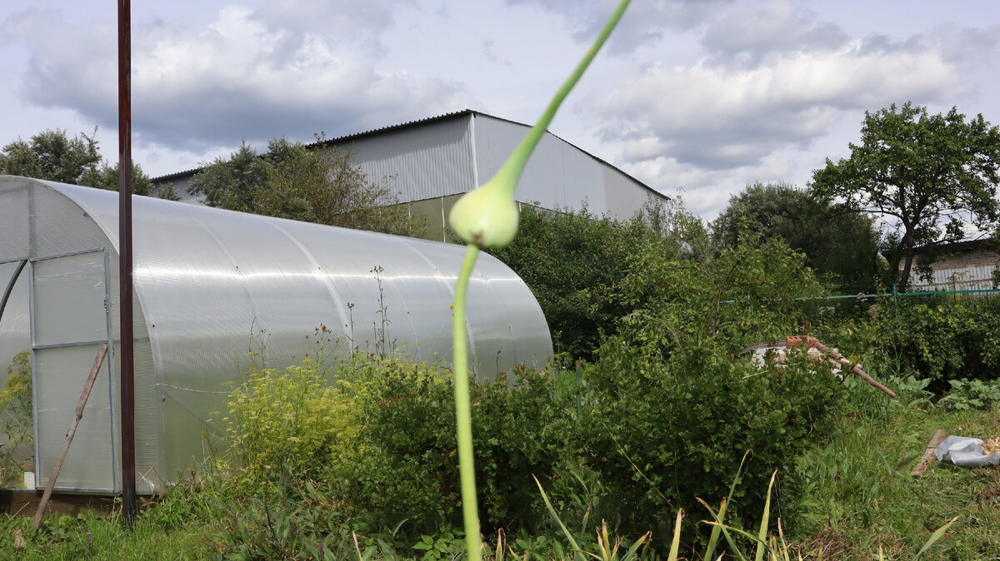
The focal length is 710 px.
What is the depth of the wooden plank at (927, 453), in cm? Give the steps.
Endpoints: (944, 429), (914, 477)
True size ≈ 41.8 cm
Apparent size = √((944 − 914)² + (477 − 429)²) = 57 px
Distance = focal length × true size ÷ apparent size = 710 × 41.8 ÷ 57 = 520.7 cm
